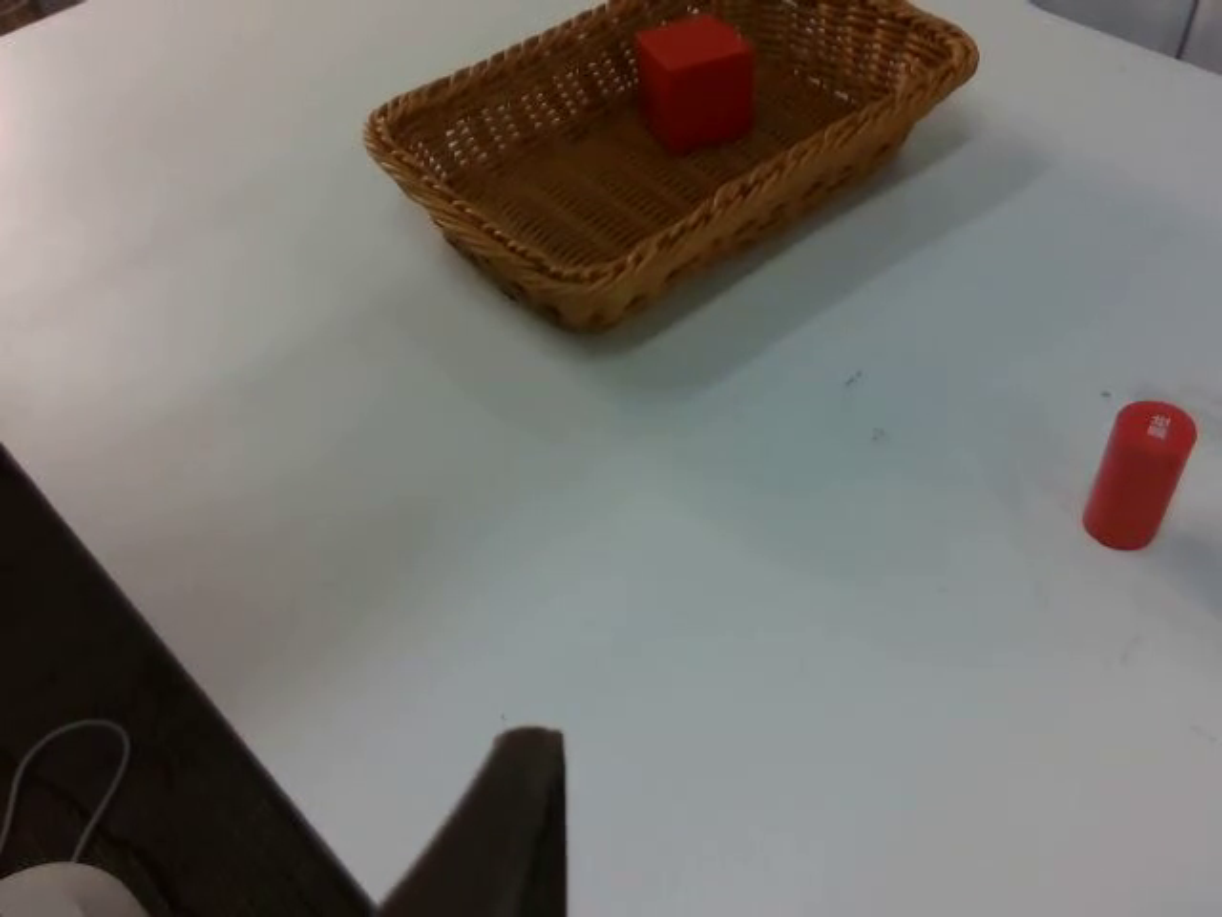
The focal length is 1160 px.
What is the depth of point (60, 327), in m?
0.607
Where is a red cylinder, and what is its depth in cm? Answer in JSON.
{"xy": [1152, 440], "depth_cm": 43.6}
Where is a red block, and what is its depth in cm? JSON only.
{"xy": [694, 62], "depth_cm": 61.1}
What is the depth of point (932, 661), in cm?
44.5
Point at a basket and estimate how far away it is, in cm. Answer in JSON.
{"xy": [527, 153], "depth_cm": 65.7}
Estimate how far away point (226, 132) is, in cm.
71.9
